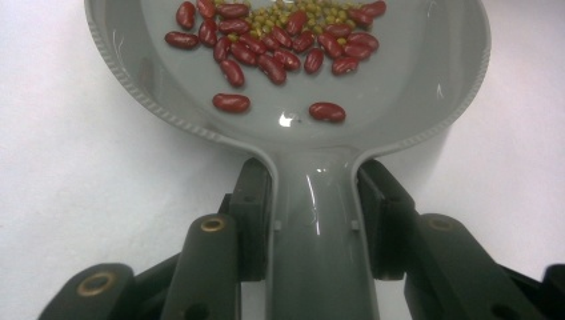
<question>From the camera, how far is pixel x=207, y=24?</question>
<answer>0.137 metres</answer>
<question>please estimate depth for pixel x=431, y=14</question>
<answer>0.161 metres</answer>
<question>Compute the norm of the vector from pixel x=29, y=255 to pixel x=431, y=14.</question>
<answer>0.219 metres</answer>
<question>What's the depth to pixel x=29, y=255?</question>
<answer>0.106 metres</answer>
<question>Estimate the true distance between pixel x=207, y=24 and pixel x=377, y=95.</question>
<answer>0.089 metres</answer>
<question>Range to pixel x=135, y=50?</question>
<answer>0.116 metres</answer>
<question>Pixel x=35, y=247 and pixel x=377, y=95: which of them is farther from the lens?</question>
<answer>Pixel x=377, y=95</answer>
<question>what depth is pixel x=165, y=140 at</question>
<answer>0.131 metres</answer>
